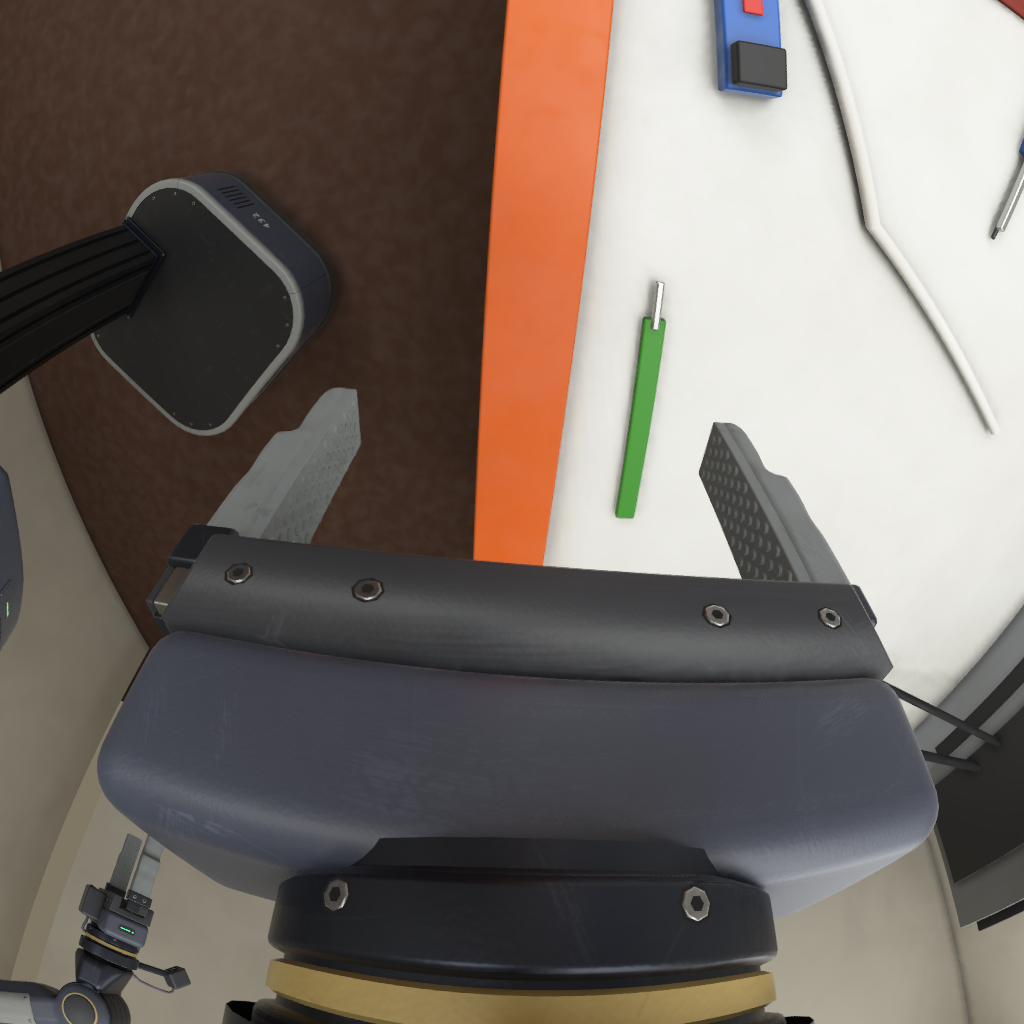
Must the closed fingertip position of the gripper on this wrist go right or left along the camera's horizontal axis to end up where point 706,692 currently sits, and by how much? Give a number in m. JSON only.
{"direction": "right", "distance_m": 0.018}

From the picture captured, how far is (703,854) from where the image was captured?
4.4 centimetres

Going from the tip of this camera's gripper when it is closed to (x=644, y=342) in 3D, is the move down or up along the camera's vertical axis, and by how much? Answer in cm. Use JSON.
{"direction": "up", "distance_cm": 9.0}

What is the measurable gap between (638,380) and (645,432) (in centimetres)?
4.3

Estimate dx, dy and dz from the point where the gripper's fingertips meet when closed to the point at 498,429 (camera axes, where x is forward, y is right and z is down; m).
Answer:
(0.212, -0.017, -0.033)

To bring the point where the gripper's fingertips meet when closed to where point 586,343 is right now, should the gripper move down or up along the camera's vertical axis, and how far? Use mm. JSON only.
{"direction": "up", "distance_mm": 91}

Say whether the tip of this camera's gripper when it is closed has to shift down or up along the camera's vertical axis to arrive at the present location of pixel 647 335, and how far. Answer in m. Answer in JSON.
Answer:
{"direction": "up", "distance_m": 0.094}

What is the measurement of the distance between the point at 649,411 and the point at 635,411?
0.010 meters

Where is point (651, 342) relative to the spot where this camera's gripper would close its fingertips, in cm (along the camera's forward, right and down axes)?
(18.0, 8.8, -9.0)

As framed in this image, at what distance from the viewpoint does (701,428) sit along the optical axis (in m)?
0.388

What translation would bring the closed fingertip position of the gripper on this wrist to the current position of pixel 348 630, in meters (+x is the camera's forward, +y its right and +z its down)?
(-0.096, -0.028, 0.041)

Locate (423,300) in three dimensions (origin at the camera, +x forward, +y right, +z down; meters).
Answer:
(1.105, -0.197, -0.470)

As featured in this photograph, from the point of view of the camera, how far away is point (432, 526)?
149.6cm

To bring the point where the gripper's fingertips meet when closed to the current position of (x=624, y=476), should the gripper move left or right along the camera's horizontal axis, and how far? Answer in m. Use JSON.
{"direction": "right", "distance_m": 0.081}

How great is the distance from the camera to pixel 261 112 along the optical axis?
826 millimetres

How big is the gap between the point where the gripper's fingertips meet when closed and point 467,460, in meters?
1.207

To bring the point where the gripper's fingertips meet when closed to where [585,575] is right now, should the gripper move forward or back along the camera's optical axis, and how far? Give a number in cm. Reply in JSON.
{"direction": "back", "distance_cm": 8.4}

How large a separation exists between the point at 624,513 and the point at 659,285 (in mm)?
189

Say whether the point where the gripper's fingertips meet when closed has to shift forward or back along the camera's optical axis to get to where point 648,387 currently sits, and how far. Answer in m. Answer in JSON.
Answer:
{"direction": "forward", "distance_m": 0.200}

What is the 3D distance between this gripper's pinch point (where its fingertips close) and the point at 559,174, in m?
0.202
